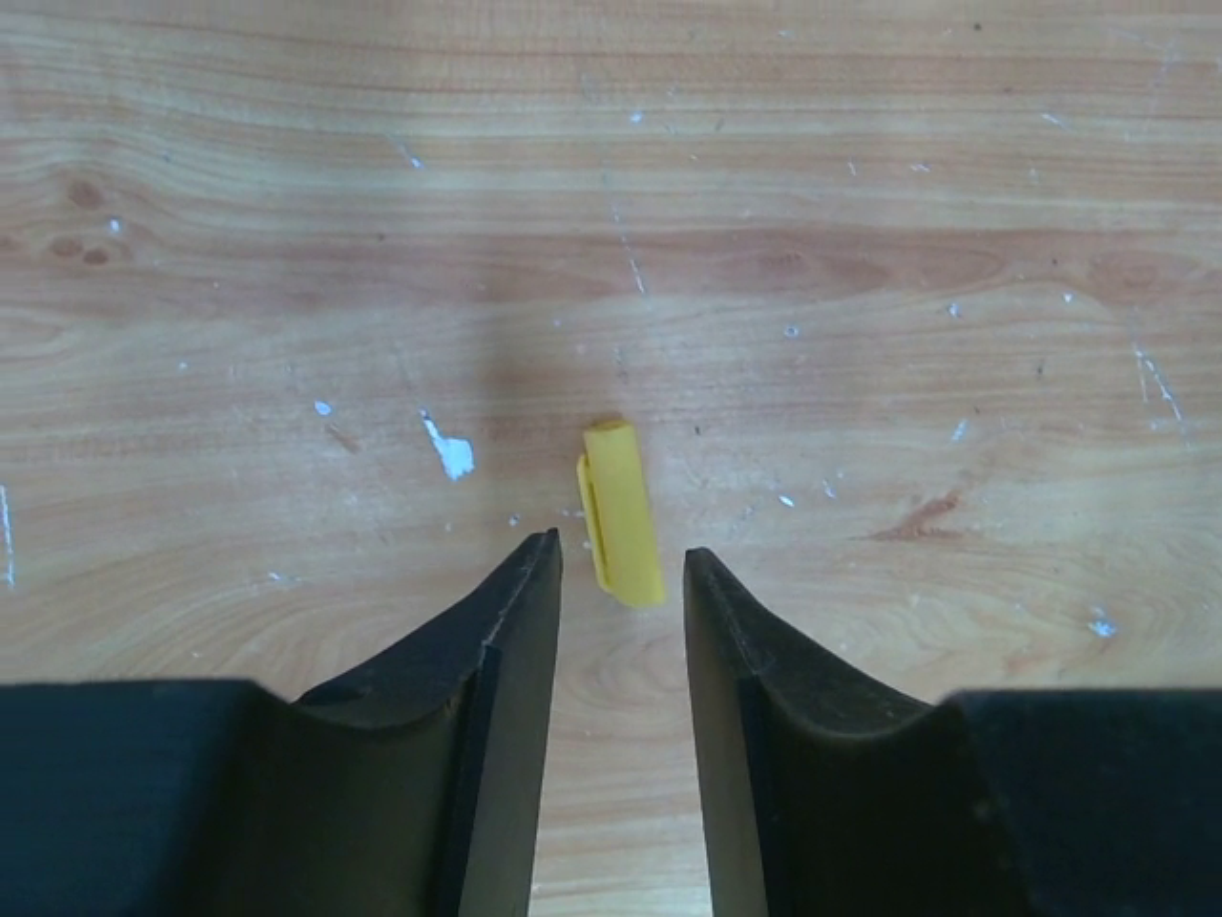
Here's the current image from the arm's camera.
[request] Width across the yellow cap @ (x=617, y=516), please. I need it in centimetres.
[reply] About 1.4cm
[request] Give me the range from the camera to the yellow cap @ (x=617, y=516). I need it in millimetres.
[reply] About 166mm
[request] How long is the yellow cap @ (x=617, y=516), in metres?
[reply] About 0.044m
